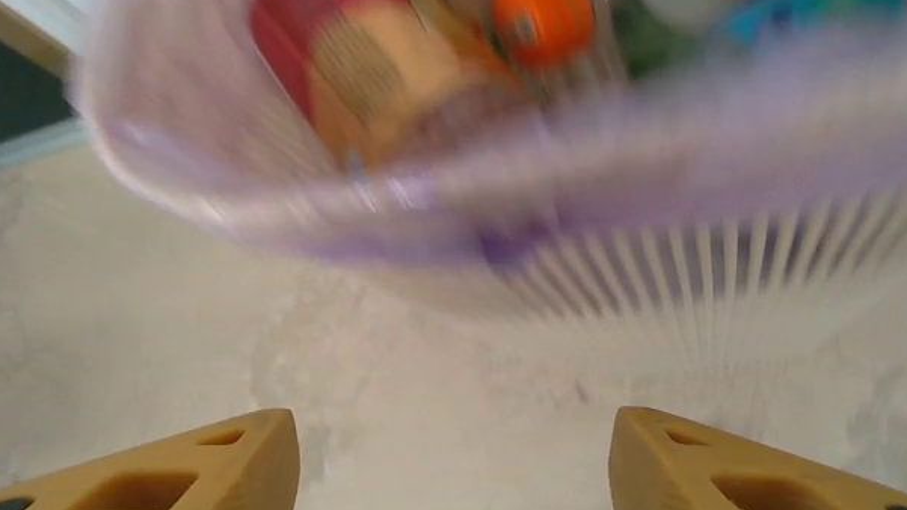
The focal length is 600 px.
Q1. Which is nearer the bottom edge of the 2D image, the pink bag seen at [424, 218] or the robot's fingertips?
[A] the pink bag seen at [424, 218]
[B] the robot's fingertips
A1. B

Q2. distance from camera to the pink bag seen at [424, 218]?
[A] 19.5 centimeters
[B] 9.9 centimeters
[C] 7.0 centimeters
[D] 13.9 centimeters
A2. B

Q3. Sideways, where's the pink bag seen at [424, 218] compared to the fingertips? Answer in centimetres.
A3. 0.5 centimeters left

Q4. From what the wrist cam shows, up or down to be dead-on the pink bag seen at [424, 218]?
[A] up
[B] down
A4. A

